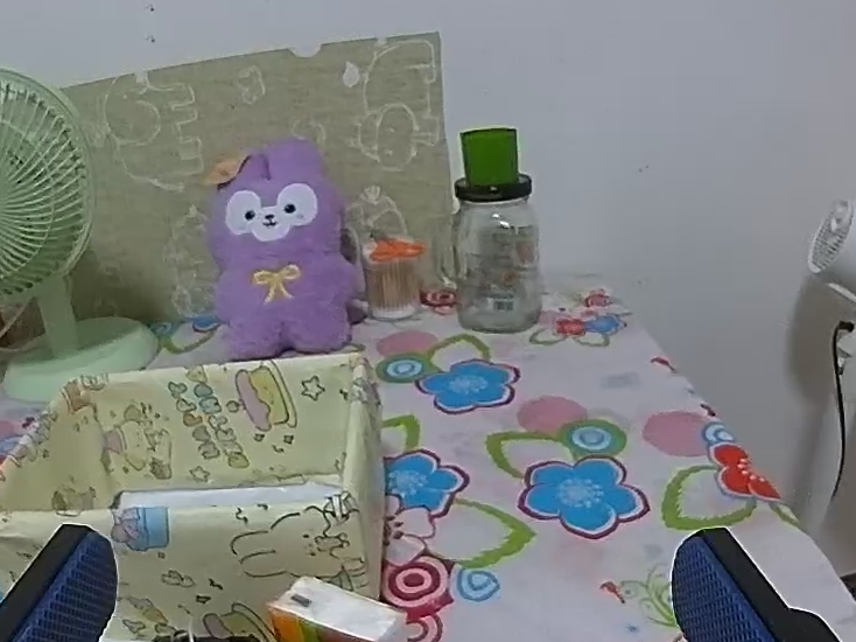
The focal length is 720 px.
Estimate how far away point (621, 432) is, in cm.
49.8
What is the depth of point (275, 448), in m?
0.451
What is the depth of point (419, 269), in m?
0.744
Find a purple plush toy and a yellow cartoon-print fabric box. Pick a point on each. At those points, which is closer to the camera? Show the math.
Purple plush toy: pixel (283, 279), depth: about 66.6 cm
Yellow cartoon-print fabric box: pixel (109, 442), depth: about 45.4 cm
Compare the depths: 45.4 < 66.6
Closer: yellow cartoon-print fabric box
